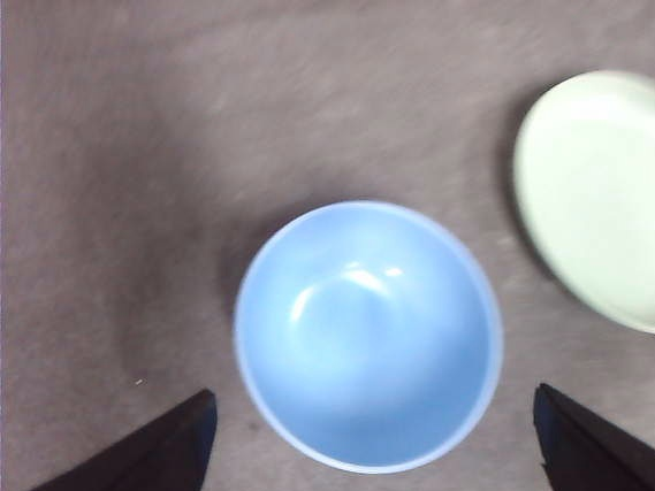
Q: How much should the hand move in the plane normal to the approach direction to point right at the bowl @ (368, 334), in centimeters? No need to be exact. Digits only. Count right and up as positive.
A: (-1, -7)
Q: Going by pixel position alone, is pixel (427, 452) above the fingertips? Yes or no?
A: No.
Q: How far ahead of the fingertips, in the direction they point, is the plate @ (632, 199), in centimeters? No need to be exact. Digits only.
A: 29
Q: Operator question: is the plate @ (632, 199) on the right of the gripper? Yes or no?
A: Yes.
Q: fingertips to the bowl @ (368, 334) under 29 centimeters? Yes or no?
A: Yes.
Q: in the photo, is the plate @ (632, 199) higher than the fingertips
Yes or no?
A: Yes.
